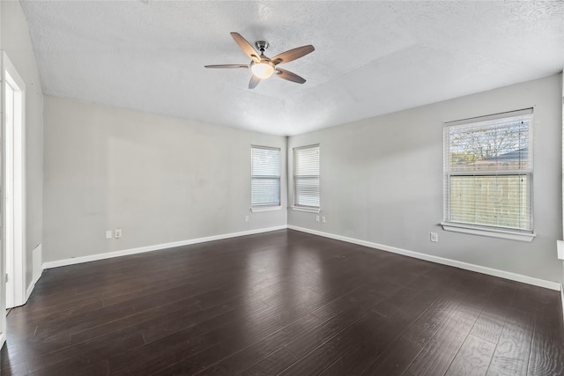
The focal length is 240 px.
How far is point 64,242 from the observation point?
11.1ft

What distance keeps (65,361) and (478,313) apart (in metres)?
3.32

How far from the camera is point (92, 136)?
3609mm

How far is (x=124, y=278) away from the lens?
9.70 feet

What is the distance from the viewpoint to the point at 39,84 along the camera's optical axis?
2908 mm

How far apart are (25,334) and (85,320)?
0.36 meters

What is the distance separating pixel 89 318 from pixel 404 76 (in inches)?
164

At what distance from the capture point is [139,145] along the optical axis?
13.2 ft

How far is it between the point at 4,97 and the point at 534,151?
5116mm

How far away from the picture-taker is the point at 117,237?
3809 millimetres

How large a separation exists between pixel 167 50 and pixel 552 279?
4.93 meters

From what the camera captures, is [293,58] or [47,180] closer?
[293,58]

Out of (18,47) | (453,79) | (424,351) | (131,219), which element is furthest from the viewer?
(131,219)

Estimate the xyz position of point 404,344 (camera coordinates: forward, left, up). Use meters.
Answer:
(1.76, -0.91, -1.17)

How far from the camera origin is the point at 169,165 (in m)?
4.31

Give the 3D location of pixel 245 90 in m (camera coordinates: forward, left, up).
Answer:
(3.52, 0.54, 1.46)

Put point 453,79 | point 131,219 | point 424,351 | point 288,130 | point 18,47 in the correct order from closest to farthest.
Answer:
1. point 424,351
2. point 18,47
3. point 453,79
4. point 131,219
5. point 288,130

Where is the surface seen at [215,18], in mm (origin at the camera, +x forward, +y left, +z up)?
(1991, 561, 1435)

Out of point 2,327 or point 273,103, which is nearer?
point 2,327

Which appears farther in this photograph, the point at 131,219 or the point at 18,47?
the point at 131,219

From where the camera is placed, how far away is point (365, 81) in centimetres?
313

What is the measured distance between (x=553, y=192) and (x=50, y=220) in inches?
249

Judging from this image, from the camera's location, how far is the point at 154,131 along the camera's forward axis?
13.6ft
